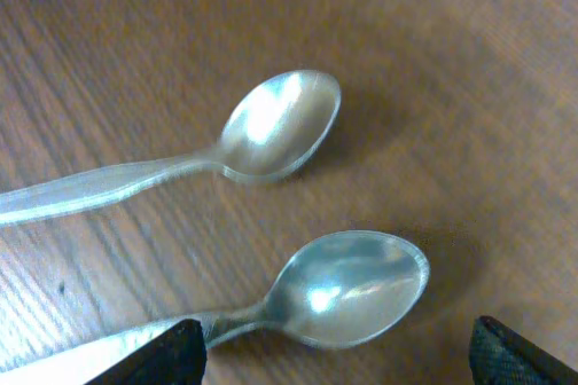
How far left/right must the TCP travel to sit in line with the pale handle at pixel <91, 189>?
About 2.9 inches left.
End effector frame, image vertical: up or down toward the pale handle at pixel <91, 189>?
Nudge it up.
